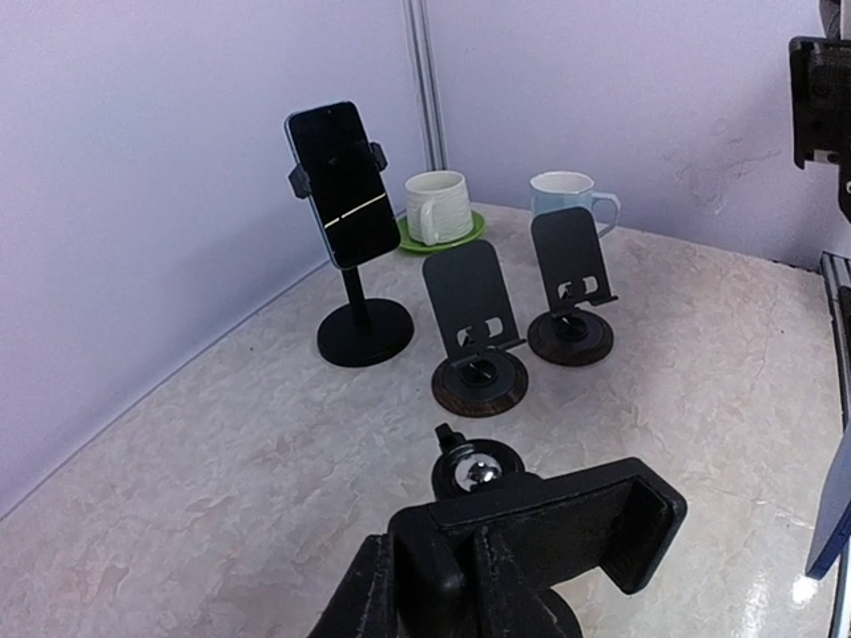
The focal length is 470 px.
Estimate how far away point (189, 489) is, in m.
0.383
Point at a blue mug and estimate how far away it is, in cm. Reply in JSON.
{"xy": [560, 189], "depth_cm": 58.4}
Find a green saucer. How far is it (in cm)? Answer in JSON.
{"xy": [476, 226], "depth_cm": 71.3}
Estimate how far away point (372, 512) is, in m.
0.350
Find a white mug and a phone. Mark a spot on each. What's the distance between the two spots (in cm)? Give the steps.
White mug: pixel (439, 198), depth ≈ 64.7 cm
Phone: pixel (326, 136), depth ≈ 37.8 cm
Gap across the image ≈ 10.5 cm
Depth gap = 64.7 − 37.8 = 26.9 cm
Total distance = √(gap across the image² + depth gap²) = √(10.5² + 26.9²) = 28.9 cm
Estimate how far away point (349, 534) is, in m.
0.336
